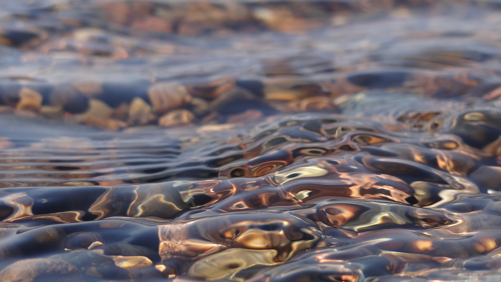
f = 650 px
Question: Estimate the physical length of the tan colored pebble @ (168, 96) from the picture. Measure in centimeters. No need to be exact. Format: JSON
Answer: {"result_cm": 4}

Question: How long is the brown pebble @ (211, 88), as best you can tell in centimeters? No need to be exact. Format: JSON
Answer: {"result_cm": 5}

Question: Please compute the straight-line distance between the tan colored pebble @ (168, 96) and the brown pebble @ (211, 88). Measure in centimeters. No need to be exact. Format: JSON
Answer: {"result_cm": 5}

